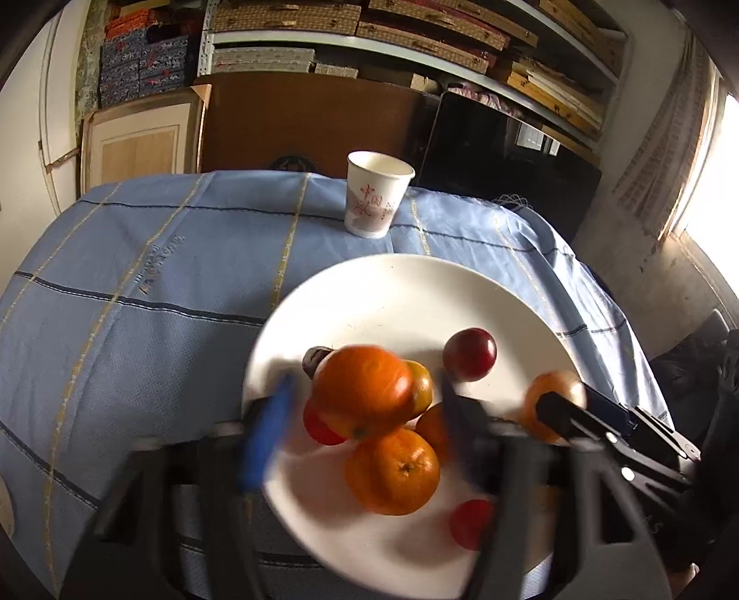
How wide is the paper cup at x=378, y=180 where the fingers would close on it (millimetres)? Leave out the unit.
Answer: 59
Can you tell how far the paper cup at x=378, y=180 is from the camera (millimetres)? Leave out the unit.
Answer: 260
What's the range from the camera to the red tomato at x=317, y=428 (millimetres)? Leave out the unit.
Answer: 135
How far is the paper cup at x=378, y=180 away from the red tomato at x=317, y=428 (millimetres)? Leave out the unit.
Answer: 227
